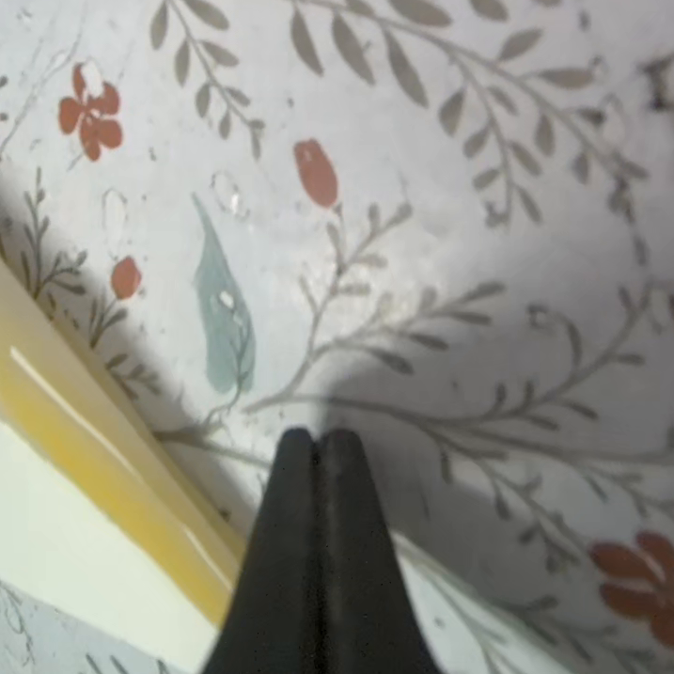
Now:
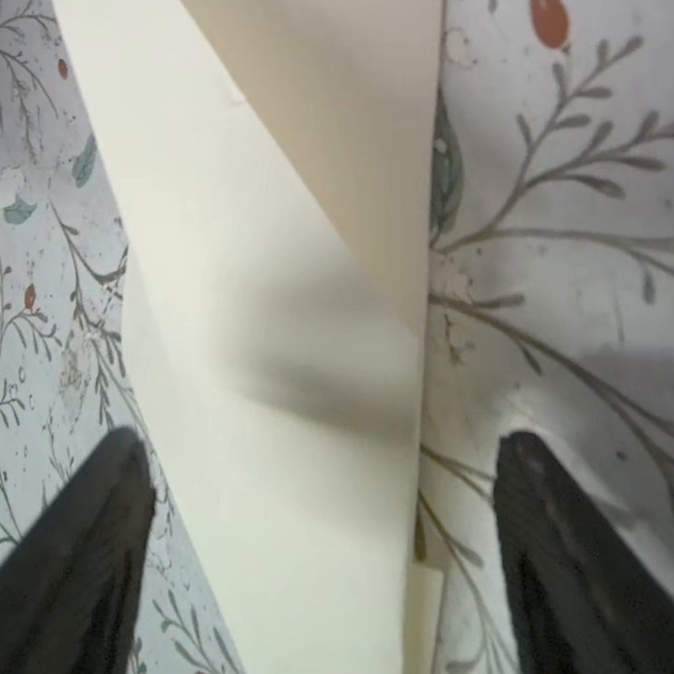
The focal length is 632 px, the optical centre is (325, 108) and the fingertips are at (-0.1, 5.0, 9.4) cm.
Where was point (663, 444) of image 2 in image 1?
[474, 614]
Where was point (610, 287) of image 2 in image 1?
[410, 461]
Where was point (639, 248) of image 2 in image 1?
[433, 427]
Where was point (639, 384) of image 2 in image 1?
[448, 556]
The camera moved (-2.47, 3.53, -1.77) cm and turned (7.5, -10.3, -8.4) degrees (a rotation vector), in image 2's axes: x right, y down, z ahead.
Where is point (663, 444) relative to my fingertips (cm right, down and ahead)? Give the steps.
Match in image 1: (474, 614)
Lens distortion: small
Without the rotation = (474, 614) rotated by (-7.5, 10.3, 8.4) degrees = (530, 831)
Disparity in y = 831 - 444 = 387 px
Pixels from centre = 831 - 108 = 723 px
Depth = (focal length × move down - pixels from centre × move ahead) / disparity = (632 × 3.53 - 723 × (-1.77)) / 387 = (2230.96 - (-1279.71)) / 387 = 3510.67 / 387 = 9.1 cm
Right of the camera ≈ 4.9 cm
Down from the camera ≈ 4.5 cm
From the fingertips = (right, down, depth) - fingertips = (4.9, 4.5, 9.1) - (-0.1, 5.0, 9.4) = (5.0, -0.5, -0.3) cm
If I closed now, would that point be between the fingertips? maybe
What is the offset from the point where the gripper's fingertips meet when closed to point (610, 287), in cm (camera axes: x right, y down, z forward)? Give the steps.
Match in image 1: (410, 461)
Lens distortion: small
Without the rotation = (410, 461) rotated by (-7.5, 10.3, 8.4) degrees = (476, 614)
Disparity in y = 614 - 287 = 327 px
Pixels from centre = 614 - 108 = 506 px
Depth = (focal length × move down - pixels from centre × move ahead) / disparity = (632 × 3.53 - 506 × (-1.77)) / 327 = (2230.96 - (-895.62)) / 327 = 3126.58 / 327 = 9.6 cm
Right of the camera ≈ 4.3 cm
Down from the camera ≈ 2.5 cm
From the fingertips = (right, down, depth) - fingertips = (4.3, 2.5, 9.6) - (-0.1, 5.0, 9.4) = (4.4, -2.5, 0.2) cm
If I closed now, would that point be between the fingertips? no
